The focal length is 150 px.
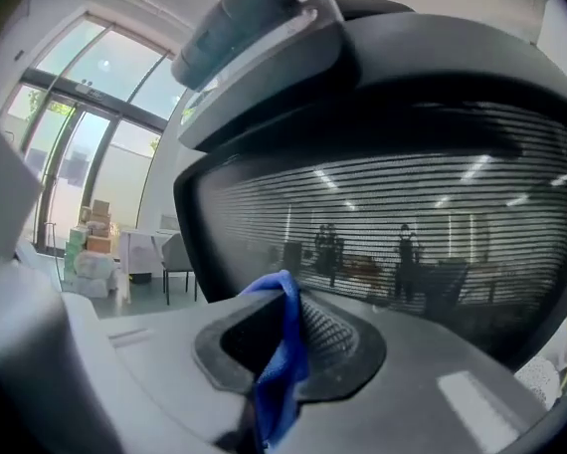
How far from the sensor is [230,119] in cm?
6.9

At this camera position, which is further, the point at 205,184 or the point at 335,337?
the point at 205,184

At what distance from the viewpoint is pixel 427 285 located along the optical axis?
8.8cm

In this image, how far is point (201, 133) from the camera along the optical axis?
0.269ft

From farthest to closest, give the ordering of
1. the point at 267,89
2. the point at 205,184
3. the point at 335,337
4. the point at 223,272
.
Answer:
the point at 223,272 > the point at 205,184 > the point at 335,337 > the point at 267,89

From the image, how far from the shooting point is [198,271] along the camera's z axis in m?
0.251

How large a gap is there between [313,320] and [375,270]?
2.59 inches

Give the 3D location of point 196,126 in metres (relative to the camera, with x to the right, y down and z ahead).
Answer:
(-0.056, -0.062, 0.077)

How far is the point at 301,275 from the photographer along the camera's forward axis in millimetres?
155

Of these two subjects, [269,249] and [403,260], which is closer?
[403,260]

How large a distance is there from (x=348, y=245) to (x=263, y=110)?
0.369 feet

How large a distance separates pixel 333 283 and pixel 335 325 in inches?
2.69

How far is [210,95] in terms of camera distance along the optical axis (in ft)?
0.199

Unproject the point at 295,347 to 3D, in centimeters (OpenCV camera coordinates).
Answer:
(0.8, 9.1, 9.7)

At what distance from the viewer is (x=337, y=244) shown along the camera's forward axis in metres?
0.123

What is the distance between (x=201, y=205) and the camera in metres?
0.221

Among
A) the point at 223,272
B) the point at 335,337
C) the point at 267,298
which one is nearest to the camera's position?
the point at 335,337

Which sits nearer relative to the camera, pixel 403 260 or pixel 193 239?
pixel 403 260

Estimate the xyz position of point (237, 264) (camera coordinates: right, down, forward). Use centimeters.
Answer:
(-6.8, 5.5, 21.4)

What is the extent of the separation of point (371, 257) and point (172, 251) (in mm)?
1717

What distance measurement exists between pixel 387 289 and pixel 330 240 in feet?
0.218

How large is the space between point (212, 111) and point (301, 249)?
0.130m

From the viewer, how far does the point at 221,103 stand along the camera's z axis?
0.198ft
